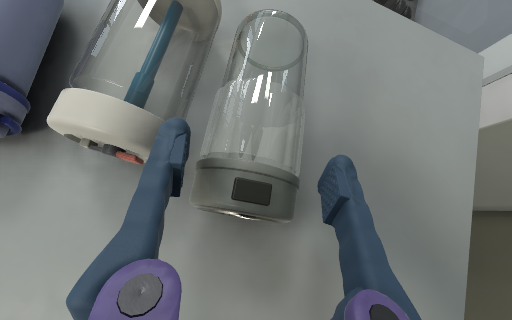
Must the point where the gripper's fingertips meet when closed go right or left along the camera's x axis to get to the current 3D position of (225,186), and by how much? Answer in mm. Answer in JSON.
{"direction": "left", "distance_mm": 19}

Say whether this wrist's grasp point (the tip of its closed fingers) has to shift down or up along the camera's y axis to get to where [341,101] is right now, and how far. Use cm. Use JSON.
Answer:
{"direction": "up", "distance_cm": 6.3}

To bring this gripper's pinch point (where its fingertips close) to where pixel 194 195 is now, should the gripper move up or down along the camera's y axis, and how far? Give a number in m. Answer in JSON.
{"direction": "down", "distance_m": 0.024}

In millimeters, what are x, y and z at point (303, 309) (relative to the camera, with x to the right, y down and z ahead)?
(41, 128, 181)

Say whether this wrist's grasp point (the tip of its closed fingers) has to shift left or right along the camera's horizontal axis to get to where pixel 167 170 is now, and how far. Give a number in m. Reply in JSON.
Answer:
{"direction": "left", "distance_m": 0.040}

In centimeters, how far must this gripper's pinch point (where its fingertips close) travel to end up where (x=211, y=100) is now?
10.4

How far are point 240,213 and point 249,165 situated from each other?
2.9cm

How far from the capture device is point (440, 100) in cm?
26.1

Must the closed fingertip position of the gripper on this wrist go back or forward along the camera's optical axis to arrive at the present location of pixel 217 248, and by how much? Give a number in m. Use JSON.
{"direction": "forward", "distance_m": 0.044}

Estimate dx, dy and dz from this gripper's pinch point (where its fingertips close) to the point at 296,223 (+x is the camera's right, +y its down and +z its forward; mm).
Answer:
(36, 61, 60)

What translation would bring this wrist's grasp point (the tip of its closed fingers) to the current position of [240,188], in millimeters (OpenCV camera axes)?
(-11, 18, -19)

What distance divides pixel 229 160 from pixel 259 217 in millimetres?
38

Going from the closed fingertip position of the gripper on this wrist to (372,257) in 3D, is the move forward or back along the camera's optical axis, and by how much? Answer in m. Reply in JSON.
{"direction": "back", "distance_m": 0.058}

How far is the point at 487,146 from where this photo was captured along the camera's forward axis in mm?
375

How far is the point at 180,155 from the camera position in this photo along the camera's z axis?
9.8 cm

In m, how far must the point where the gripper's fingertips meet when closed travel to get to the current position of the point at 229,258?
0.100

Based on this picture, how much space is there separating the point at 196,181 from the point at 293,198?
0.209ft

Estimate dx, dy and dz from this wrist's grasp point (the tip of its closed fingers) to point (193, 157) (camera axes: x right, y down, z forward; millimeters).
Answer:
(-59, 0, 58)

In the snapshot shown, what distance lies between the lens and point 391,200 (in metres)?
0.219

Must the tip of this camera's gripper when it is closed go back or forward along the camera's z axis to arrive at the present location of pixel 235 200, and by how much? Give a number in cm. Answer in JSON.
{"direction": "back", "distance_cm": 1.9}
